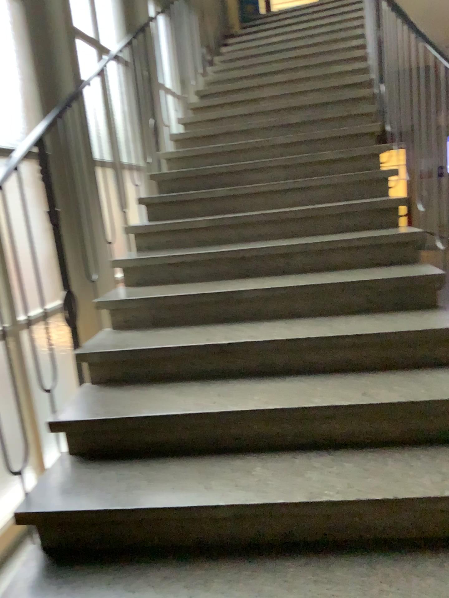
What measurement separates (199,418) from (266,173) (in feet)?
6.57

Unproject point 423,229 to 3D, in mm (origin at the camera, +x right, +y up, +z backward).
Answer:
(1070, 340, -2645)

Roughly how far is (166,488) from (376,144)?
259cm

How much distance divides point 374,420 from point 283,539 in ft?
1.67

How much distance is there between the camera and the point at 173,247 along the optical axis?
2.88 metres

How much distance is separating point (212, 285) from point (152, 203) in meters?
1.11

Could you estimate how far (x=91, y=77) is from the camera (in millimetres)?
3010

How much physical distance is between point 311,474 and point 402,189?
6.02 feet

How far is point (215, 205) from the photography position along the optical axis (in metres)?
3.13

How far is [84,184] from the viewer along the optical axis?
2916 millimetres

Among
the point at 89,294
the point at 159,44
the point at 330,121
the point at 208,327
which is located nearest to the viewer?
the point at 208,327

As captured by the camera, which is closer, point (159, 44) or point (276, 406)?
point (276, 406)

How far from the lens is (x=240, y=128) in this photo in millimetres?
3967

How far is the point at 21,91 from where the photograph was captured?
109 inches

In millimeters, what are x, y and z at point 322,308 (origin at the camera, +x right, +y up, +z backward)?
(458, -73, -2277)

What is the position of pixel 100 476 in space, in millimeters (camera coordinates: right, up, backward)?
(-418, -627, -1681)

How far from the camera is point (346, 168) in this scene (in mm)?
3131

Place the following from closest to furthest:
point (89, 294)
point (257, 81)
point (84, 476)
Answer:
point (84, 476) < point (89, 294) < point (257, 81)

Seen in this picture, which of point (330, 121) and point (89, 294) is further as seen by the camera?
point (330, 121)

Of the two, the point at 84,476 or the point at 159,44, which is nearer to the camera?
the point at 84,476

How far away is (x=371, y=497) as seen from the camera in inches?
56.9

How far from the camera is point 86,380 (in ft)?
6.97

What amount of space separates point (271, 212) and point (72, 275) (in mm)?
1303
